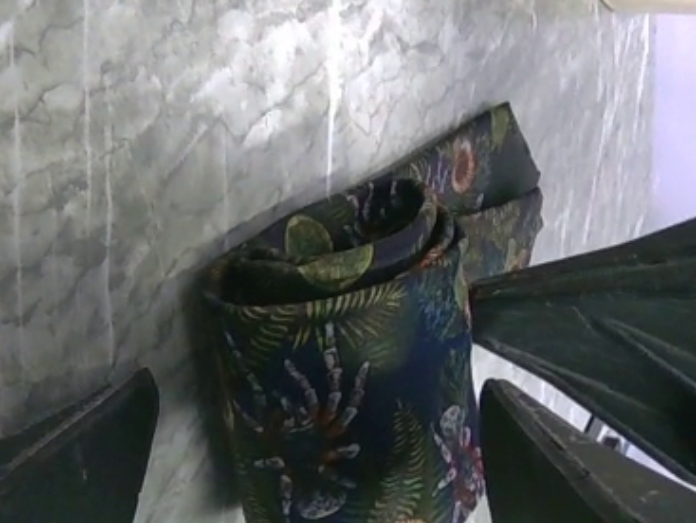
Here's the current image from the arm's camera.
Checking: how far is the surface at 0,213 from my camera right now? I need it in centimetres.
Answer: approx. 12.2 cm
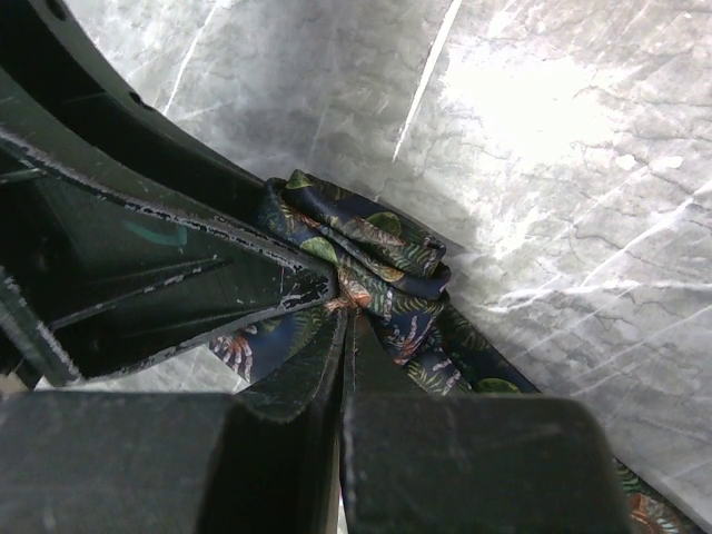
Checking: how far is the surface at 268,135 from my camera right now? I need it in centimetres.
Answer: approx. 19.1 cm
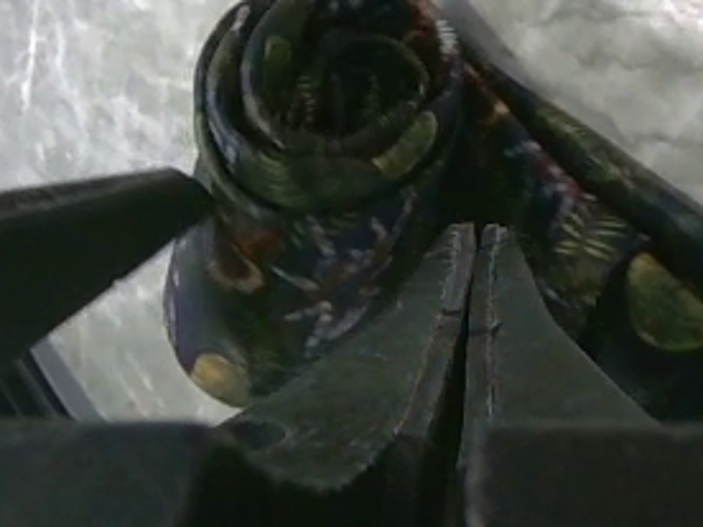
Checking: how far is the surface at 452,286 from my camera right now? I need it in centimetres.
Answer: approx. 11.8 cm
